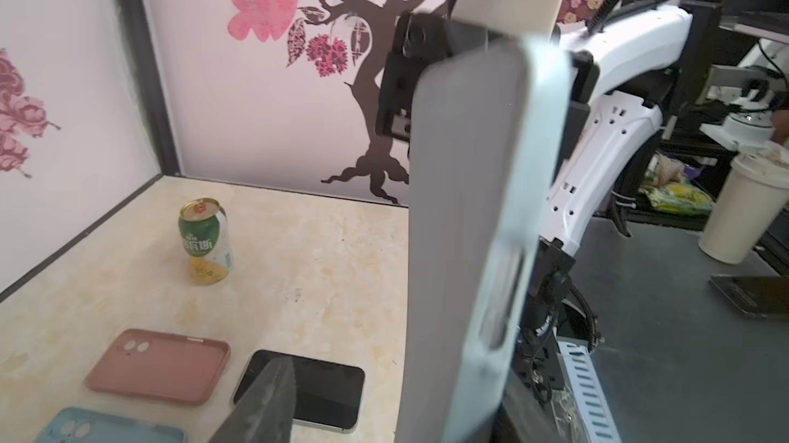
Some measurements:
The breadth of the phone case at pixel (156, 366) is about 7.7 cm.
Between the can and the phone case at pixel (156, 366), the bigger item is the phone case.
From the viewpoint of this photo, the phone case at pixel (156, 366) is 45.4 cm away.
Of the bare phone at pixel (327, 381) and the can, the camera is farther from the can.
